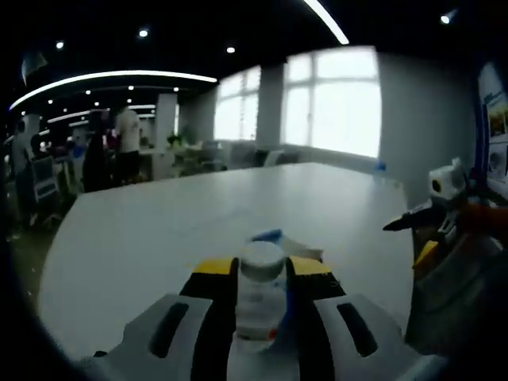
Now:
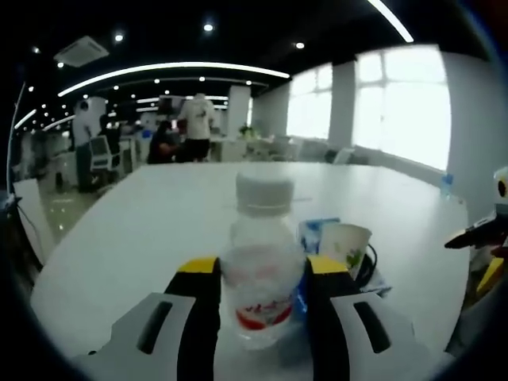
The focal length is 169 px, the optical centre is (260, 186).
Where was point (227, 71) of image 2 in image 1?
[156, 78]
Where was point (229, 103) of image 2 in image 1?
[157, 111]
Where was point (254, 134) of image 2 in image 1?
[182, 142]
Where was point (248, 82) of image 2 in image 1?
[176, 89]
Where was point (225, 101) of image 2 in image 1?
[152, 110]
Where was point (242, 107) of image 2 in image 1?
[169, 115]
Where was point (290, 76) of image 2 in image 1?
[217, 80]
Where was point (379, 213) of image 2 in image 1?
[320, 211]
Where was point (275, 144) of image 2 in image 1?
[204, 151]
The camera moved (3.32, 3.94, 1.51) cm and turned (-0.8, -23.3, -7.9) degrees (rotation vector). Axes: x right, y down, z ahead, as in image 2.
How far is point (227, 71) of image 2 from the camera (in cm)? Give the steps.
Same point in image 1: (156, 78)
Lens distortion: too large to triangulate
Depth: about 430.1 cm
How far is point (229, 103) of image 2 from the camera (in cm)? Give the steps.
Same point in image 1: (157, 111)
Lens distortion: too large to triangulate
Depth: about 513.3 cm
